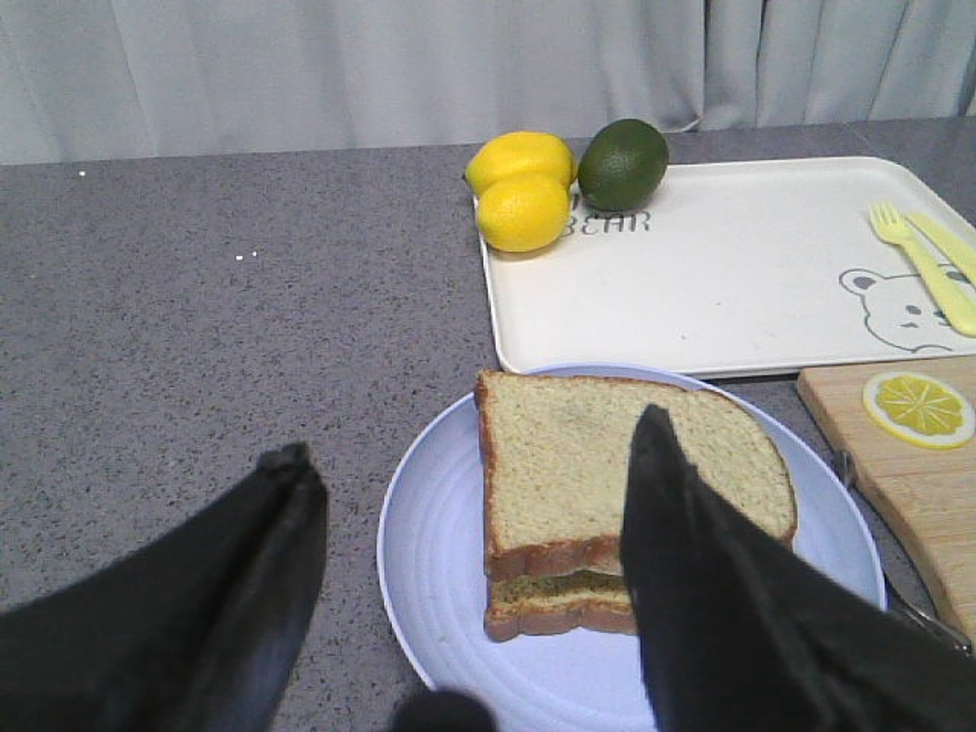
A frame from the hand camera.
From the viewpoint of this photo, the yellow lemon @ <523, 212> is 54.2 cm away.
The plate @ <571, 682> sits 31.9 cm from the camera.
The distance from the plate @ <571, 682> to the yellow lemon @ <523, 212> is 32.4 cm.
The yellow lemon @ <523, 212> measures 6.8 cm across.
